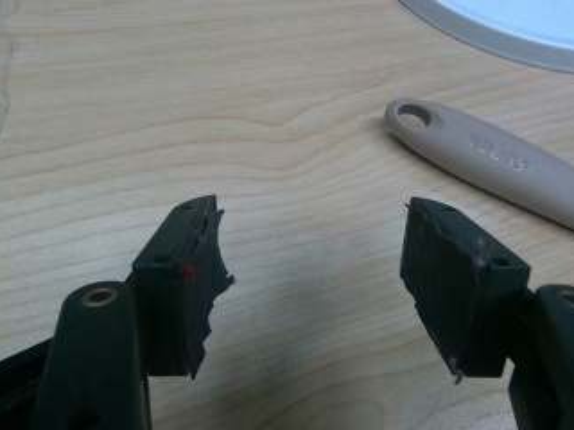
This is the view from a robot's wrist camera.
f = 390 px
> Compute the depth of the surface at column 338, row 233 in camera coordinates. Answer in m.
0.147 metres
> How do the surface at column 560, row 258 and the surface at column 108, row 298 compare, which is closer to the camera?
the surface at column 108, row 298
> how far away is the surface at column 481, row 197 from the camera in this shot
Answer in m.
0.159 metres
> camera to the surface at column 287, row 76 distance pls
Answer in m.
0.192 metres
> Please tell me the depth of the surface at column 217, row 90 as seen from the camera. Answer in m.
0.184 metres
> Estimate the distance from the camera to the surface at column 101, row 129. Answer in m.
0.168 metres
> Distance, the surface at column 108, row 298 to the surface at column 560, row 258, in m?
0.155 metres
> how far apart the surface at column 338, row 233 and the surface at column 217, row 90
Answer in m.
0.092 metres
